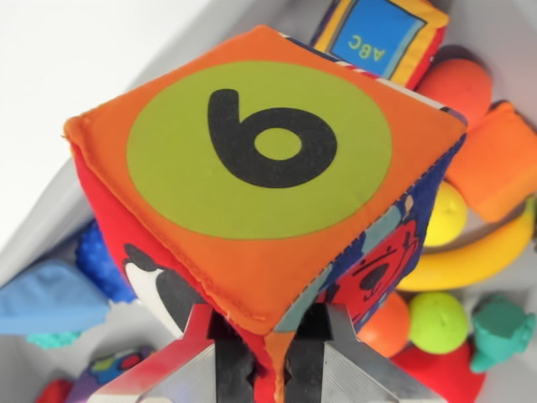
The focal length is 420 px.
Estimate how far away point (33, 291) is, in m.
0.34
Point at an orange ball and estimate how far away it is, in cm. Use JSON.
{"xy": [384, 333], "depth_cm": 40.1}
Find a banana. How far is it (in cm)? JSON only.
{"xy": [463, 266], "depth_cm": 41.6}
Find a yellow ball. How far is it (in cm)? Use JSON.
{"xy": [450, 210], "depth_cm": 37.4}
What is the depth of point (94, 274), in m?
0.37
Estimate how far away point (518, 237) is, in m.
0.41
